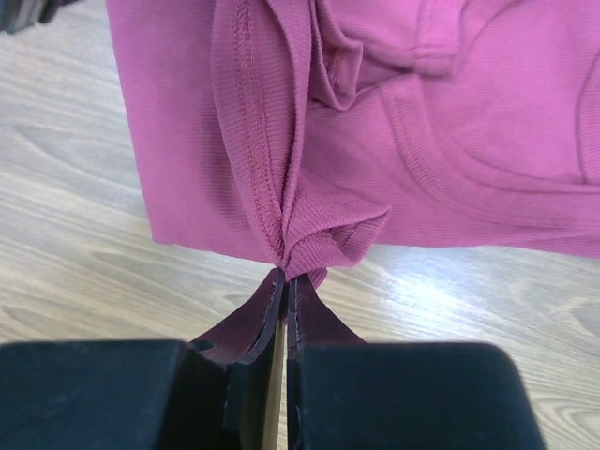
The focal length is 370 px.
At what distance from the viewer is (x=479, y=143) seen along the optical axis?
209 millimetres

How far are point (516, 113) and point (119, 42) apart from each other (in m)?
0.218

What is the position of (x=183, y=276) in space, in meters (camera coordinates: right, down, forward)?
(-0.081, 0.033, 0.253)

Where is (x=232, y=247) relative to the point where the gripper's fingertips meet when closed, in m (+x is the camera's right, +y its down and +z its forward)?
(-0.033, -0.008, 0.055)

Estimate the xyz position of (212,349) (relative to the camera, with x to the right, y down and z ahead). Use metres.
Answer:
(-0.017, 0.023, 0.070)

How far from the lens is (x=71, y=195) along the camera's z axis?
24.9 cm

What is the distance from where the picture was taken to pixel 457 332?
0.790ft

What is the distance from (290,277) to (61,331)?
237 millimetres

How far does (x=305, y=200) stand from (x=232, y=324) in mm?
84

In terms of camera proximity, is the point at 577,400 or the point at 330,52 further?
the point at 577,400

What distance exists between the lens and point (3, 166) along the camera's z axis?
25.0cm

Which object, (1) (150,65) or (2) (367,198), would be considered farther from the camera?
(2) (367,198)

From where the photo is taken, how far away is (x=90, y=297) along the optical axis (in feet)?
0.872

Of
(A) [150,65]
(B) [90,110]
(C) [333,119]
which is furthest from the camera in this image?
(B) [90,110]

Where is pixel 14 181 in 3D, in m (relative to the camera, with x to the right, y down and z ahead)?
(-0.197, -0.032, 0.251)

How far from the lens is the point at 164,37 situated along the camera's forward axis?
182 millimetres

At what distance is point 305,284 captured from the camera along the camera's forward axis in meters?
0.119

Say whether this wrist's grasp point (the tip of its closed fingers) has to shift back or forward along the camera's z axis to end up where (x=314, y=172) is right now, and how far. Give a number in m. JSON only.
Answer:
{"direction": "forward", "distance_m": 0.065}

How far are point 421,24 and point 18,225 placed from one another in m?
0.291

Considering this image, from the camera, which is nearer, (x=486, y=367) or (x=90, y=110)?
(x=486, y=367)

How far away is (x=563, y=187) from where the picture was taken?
0.205 meters

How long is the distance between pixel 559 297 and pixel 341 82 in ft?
0.613

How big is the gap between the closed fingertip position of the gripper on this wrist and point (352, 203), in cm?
6.2

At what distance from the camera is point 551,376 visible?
0.789ft

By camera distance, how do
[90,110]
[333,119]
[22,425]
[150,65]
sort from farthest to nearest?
[90,110]
[333,119]
[150,65]
[22,425]

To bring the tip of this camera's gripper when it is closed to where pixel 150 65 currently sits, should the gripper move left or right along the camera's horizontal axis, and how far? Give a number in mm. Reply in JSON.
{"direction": "left", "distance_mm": 71}
